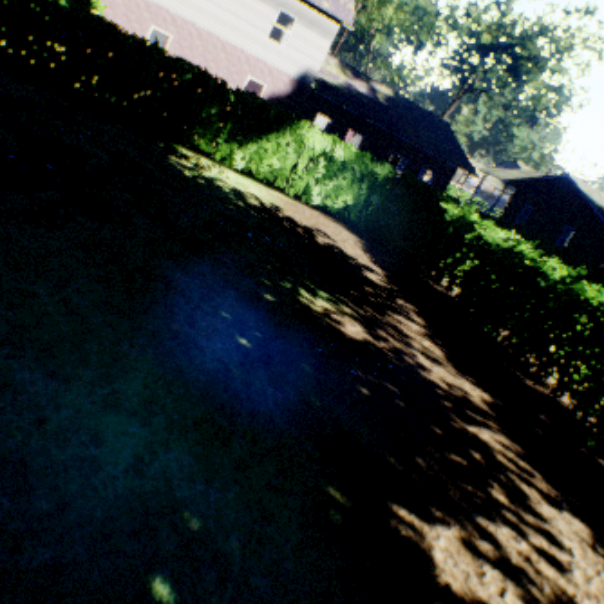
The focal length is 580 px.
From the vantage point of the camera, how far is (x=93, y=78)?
15102 millimetres

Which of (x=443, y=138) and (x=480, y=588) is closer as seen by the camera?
(x=480, y=588)

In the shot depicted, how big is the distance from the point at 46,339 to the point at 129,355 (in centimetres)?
76

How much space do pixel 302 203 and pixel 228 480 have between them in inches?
555

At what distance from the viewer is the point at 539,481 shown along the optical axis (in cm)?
756

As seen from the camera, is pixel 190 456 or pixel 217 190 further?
pixel 217 190

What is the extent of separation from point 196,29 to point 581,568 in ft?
88.7

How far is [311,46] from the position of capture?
2818 cm

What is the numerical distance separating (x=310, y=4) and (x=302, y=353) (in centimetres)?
2448

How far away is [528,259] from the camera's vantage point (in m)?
12.6

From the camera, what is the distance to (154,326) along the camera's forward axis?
6.29 meters

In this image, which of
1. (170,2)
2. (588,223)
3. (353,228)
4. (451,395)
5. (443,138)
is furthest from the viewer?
(588,223)

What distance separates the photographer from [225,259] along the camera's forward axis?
9.44 meters

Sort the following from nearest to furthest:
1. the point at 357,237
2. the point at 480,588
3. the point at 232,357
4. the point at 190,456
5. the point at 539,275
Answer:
the point at 190,456 → the point at 480,588 → the point at 232,357 → the point at 539,275 → the point at 357,237

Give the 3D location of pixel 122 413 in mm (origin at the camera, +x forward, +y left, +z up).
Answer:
(4747, 1458, -879)

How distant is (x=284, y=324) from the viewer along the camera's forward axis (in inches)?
321

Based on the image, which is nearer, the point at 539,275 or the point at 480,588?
the point at 480,588

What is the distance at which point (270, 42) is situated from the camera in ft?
90.7

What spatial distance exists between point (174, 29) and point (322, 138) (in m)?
14.1

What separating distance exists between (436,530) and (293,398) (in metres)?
1.92

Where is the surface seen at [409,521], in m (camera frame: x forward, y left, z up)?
(5.36, -0.97, -1.96)

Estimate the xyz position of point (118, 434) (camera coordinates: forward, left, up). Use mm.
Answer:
(4497, 1405, -996)

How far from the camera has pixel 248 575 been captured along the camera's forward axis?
3.91 meters
